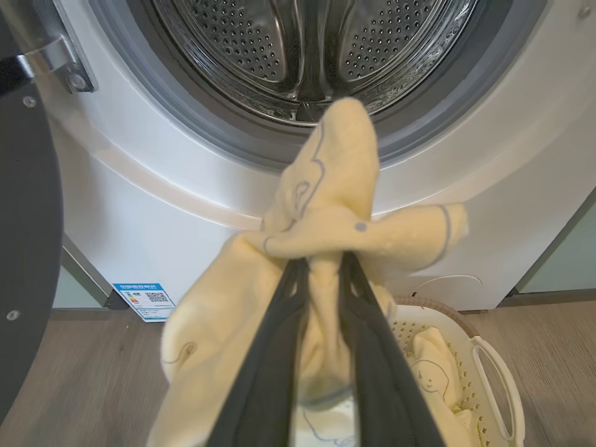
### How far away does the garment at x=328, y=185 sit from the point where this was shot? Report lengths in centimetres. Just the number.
9

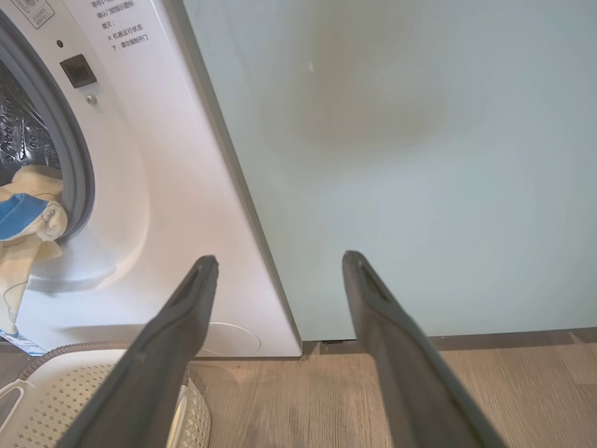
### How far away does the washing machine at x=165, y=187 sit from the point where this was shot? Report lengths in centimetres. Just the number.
28

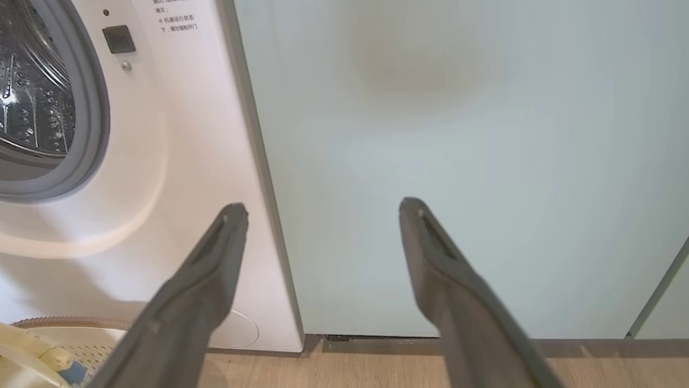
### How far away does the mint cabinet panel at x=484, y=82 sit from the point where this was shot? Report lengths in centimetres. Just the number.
28

